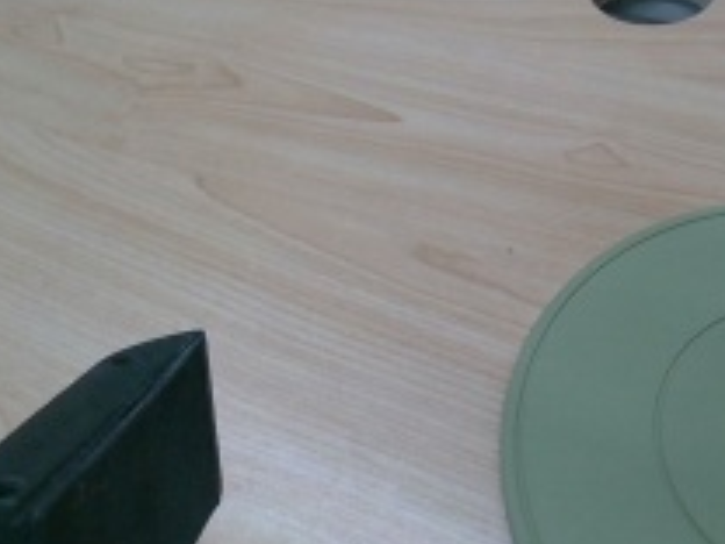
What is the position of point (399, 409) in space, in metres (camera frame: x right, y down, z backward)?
(0.010, 0.038, -0.205)

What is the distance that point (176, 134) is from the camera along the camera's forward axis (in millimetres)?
300

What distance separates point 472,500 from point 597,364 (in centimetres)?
4.9

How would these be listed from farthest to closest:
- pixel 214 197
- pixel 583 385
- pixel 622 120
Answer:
pixel 214 197 > pixel 622 120 > pixel 583 385

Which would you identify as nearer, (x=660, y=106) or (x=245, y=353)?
(x=245, y=353)

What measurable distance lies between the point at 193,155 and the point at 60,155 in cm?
5.5

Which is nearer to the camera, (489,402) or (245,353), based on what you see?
(489,402)

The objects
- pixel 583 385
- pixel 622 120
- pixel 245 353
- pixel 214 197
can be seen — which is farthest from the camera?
pixel 214 197

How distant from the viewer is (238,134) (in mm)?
293

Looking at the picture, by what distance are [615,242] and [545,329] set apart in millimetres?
41

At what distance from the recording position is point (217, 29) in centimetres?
34.0

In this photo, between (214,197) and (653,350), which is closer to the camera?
(653,350)

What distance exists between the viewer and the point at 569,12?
0.298 m

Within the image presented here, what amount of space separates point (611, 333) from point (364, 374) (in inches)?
2.75

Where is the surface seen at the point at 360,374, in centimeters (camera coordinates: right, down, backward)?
(0.0, 2.9, -21.5)

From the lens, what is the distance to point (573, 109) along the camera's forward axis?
0.263 m

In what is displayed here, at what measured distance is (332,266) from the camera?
24.2 cm

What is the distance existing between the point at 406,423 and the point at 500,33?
0.171 meters

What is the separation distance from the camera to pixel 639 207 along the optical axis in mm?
230

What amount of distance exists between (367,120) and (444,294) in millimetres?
87

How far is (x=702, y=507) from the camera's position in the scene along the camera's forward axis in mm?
165

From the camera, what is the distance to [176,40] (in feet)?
1.120

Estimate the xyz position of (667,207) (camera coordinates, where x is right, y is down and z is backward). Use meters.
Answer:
(0.095, -0.020, -0.228)
